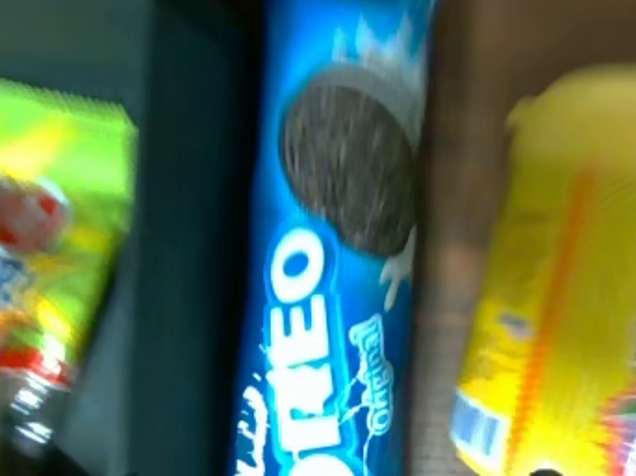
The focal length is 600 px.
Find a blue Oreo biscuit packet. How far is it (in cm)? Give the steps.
Pixel: (327, 323)
Edges: (249, 295), (410, 306)
Apparent span = sqrt((410 - 249)^2 + (306 - 295)^2) = 161 px
Actual span: about 4.3 cm
Distance from the camera = focal length * actual span / apparent span = 600 * 4.3 / 161 = 16.0 cm
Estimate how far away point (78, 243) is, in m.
0.20
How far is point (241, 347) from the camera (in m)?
0.16
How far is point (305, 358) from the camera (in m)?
0.15
